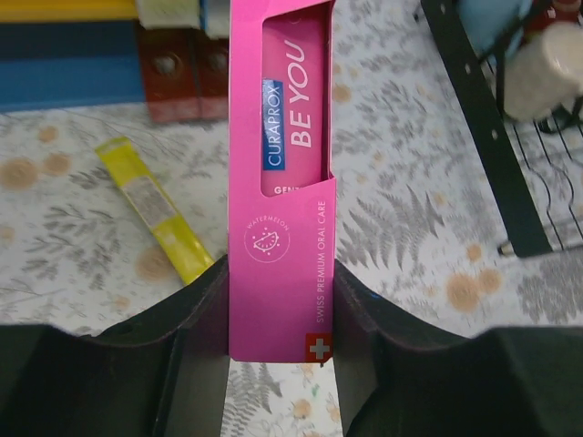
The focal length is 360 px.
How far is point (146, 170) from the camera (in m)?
0.379
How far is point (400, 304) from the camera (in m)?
0.421
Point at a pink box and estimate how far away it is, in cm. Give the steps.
Pixel: (282, 182)
Edge pixels: (229, 181), (335, 181)
Size in the image = 335 - 229 = 106 px
Actual size ≈ 3.7 cm
Distance from the camera = focal length · actual size / size in the image = 360 · 3.7 / 106 = 12.6 cm
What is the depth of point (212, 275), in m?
0.118
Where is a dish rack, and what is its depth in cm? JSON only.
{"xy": [531, 159], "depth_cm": 50.3}
